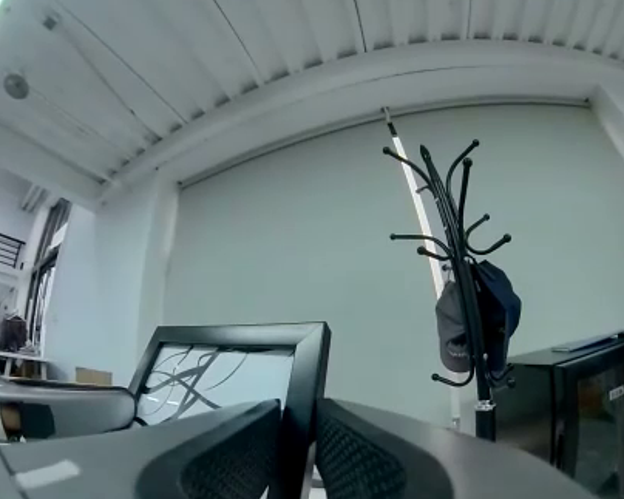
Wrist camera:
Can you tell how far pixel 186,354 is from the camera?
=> 5.1 inches
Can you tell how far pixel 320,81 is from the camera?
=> 49.8 inches
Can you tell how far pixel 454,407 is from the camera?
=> 29.4 inches
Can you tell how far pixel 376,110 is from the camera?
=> 55.1 inches
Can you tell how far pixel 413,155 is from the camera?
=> 47.8 inches
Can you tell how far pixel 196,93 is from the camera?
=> 55.0 inches
